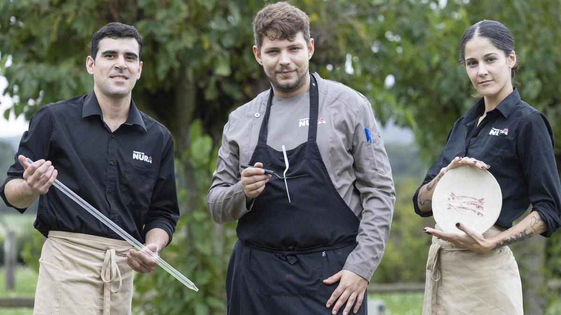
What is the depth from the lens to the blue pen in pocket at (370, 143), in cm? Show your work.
Edge pixels: (366, 127), (377, 170)
Actual size across the line of sight ≈ 19.0 cm
Size in the image = √((377 - 366)² + (170 - 127)²) = 44 px
Focal length ≈ 1410 px
Distance from the camera = focal length · actual size / size in the image = 1410 · 19.0 / 44 = 608.9 cm
